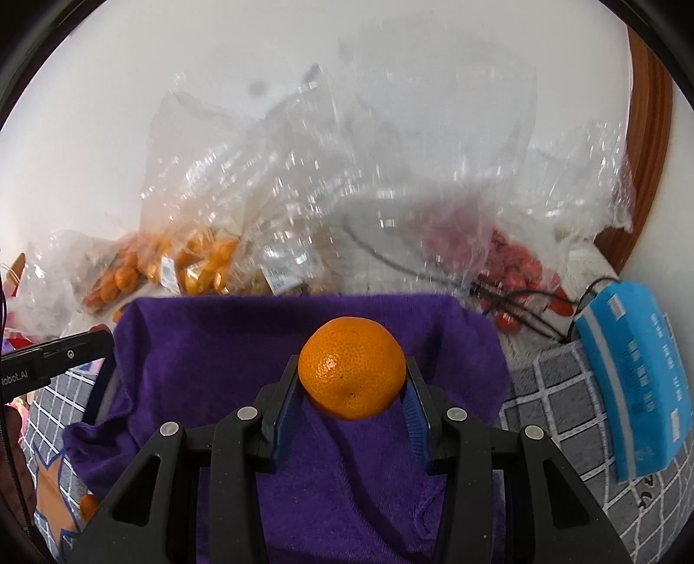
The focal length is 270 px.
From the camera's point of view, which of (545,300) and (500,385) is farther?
(545,300)

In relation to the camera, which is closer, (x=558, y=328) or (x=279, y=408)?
(x=279, y=408)

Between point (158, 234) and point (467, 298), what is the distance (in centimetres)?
33.9

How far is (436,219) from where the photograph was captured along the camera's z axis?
174mm

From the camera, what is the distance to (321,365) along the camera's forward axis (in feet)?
0.301

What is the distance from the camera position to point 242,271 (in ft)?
0.776

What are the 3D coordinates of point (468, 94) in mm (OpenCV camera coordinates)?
(124, -213, 204)

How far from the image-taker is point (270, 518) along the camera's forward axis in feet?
0.394

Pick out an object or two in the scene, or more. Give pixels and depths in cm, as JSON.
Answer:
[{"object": "glossy orange", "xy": [352, 368], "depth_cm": 8.9}]

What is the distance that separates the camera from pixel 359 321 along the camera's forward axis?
0.102m

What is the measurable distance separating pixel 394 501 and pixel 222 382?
6.12 inches

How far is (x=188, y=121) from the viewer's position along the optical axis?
161 mm

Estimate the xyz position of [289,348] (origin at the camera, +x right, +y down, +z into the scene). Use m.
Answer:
(-0.049, 0.042, 0.205)

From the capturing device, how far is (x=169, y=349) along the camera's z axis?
215 mm

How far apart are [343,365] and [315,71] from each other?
274 millimetres

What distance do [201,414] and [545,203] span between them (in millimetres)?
366

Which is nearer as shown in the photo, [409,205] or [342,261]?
[409,205]

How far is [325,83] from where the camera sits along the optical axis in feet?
0.669
